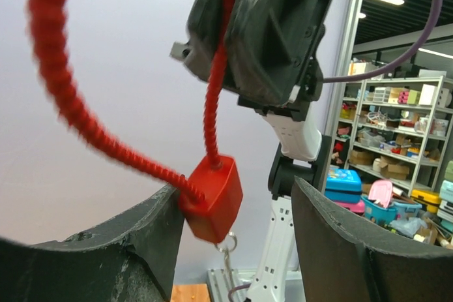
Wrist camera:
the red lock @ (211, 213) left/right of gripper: left
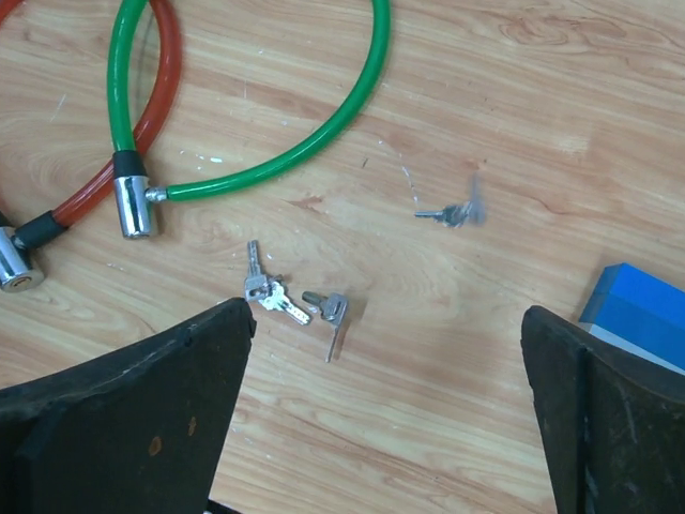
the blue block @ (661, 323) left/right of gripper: right
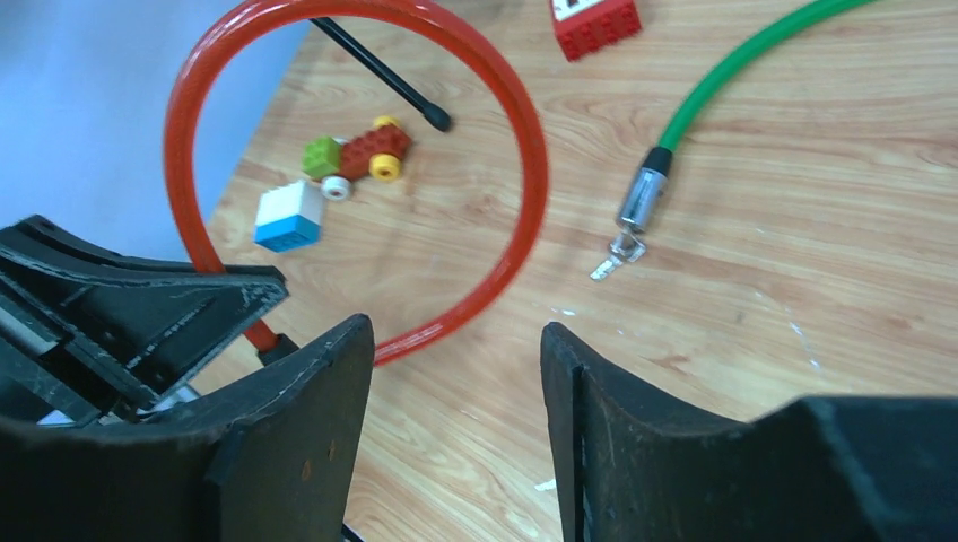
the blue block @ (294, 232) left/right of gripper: left
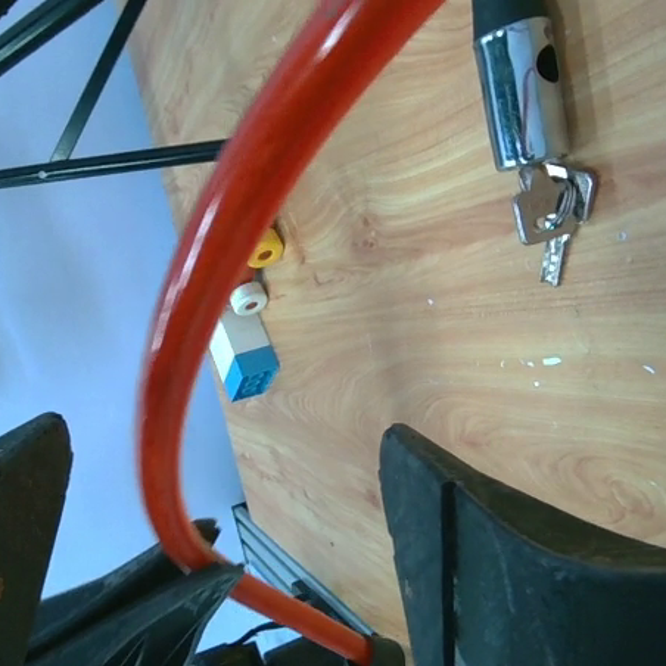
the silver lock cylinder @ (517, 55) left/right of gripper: right
